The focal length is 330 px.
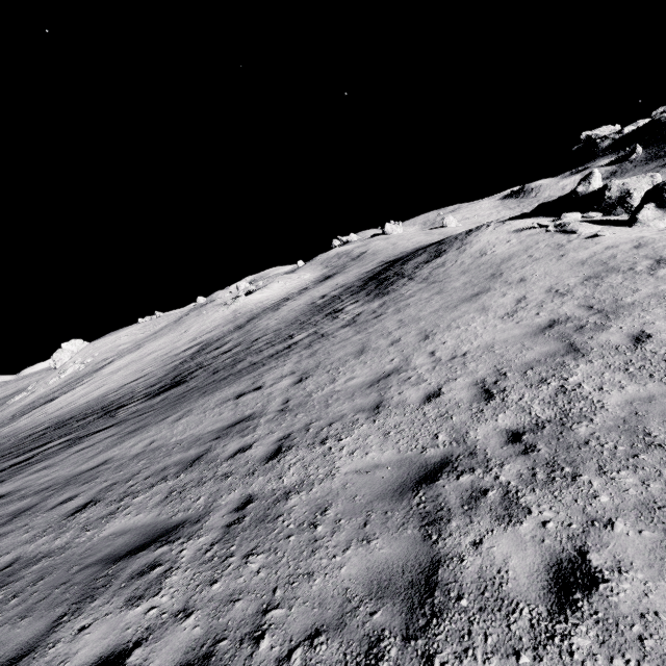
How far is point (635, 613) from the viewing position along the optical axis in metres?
2.33

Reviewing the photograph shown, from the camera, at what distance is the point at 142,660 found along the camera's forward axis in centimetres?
297

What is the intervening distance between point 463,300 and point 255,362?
9.40 metres

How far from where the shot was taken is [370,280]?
24344 millimetres

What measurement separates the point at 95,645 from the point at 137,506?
3.08m

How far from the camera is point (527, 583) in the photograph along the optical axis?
273 cm

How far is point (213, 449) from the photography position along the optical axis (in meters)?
7.55

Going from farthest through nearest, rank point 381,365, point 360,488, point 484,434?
point 381,365 → point 484,434 → point 360,488

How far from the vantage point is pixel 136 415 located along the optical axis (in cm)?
1405

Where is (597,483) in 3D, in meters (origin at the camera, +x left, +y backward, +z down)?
(-2.83, -3.56, 1.61)

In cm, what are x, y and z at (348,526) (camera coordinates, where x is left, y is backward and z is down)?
(-18, -395, 229)

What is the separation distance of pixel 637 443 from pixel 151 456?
9530 mm

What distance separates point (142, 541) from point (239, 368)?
431 inches

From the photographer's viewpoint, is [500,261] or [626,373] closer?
[626,373]

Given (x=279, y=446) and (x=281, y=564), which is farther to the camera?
(x=279, y=446)

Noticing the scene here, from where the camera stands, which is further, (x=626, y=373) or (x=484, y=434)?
(x=626, y=373)

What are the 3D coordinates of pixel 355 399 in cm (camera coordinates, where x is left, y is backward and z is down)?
(-52, -771, 153)

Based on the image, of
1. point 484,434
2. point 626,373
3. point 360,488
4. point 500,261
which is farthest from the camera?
point 500,261

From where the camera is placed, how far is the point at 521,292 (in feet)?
35.8

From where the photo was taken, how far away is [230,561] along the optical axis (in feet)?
12.9

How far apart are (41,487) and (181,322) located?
3850 cm

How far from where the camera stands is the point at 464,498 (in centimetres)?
386

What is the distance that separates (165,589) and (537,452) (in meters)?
4.77
